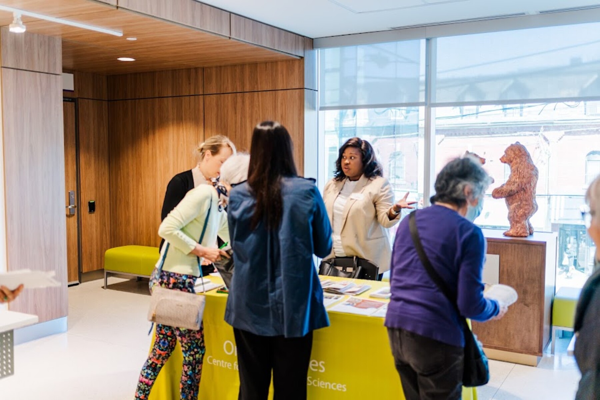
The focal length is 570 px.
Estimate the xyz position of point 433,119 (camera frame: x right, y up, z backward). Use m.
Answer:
(1.42, 0.86, -6.06)

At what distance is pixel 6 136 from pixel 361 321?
3.66 meters

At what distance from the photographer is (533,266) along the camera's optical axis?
450 centimetres

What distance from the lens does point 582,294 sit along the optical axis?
1.63 metres

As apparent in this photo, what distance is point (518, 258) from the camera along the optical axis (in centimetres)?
455

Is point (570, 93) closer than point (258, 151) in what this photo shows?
No

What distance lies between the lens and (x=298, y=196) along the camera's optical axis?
2492 millimetres

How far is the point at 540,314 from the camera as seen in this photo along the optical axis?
449cm

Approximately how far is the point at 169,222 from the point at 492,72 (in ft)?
13.2

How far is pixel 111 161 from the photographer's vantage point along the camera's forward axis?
8.09m

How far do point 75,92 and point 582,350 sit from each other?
7324 millimetres

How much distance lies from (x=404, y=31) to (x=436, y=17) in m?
0.57

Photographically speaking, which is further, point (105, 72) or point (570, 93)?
point (105, 72)

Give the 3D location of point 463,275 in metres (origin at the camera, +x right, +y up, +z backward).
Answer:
(0.62, -0.29, -2.15)

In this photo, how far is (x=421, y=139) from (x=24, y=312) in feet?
14.0

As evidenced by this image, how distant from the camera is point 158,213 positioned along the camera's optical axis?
765cm

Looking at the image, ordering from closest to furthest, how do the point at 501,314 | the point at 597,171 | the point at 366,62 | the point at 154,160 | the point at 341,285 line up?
the point at 501,314, the point at 341,285, the point at 597,171, the point at 366,62, the point at 154,160

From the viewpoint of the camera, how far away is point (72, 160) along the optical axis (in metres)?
7.61

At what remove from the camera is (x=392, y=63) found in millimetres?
6211

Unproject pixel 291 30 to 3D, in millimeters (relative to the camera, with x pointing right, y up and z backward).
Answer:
(-88, 1825, -6098)

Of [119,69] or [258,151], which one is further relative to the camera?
[119,69]

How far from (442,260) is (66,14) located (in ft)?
12.1

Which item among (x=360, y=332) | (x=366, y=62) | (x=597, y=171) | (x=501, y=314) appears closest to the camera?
(x=501, y=314)
